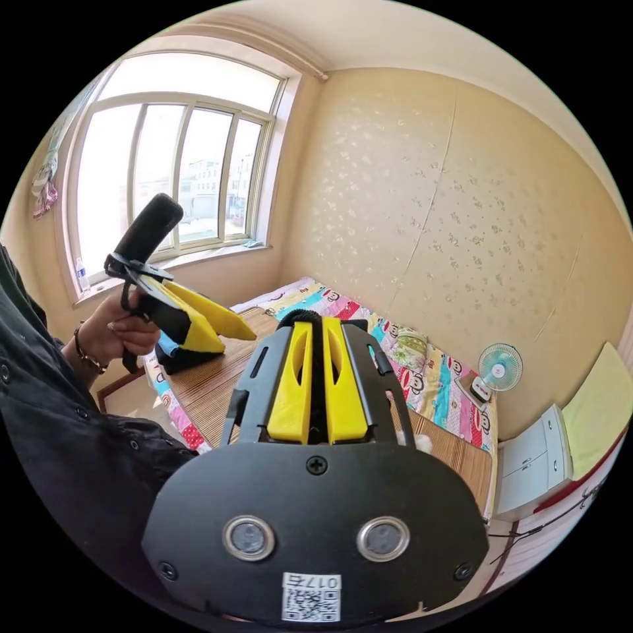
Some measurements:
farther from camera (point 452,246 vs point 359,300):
point 359,300
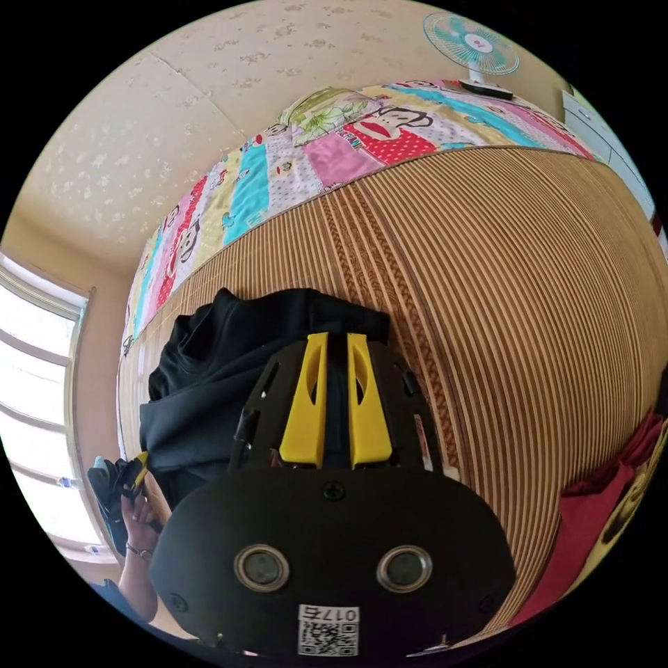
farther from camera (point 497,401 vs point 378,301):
point 378,301
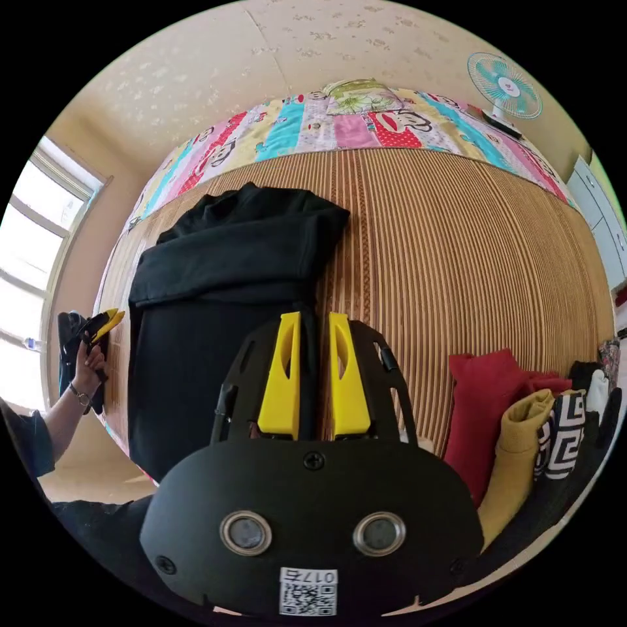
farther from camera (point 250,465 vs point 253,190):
point 253,190
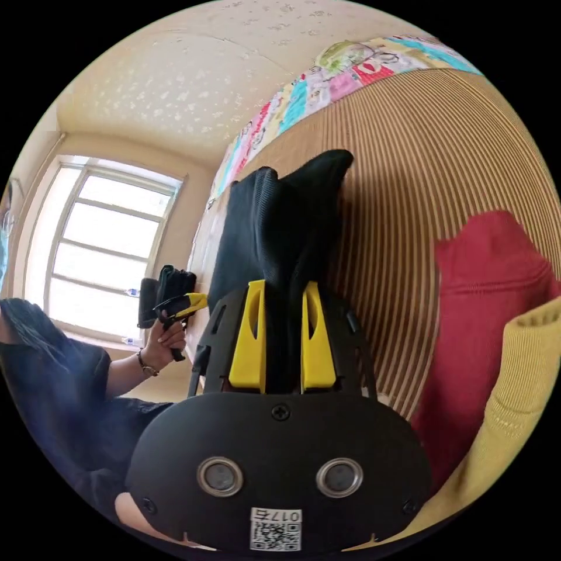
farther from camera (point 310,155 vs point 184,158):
point 184,158
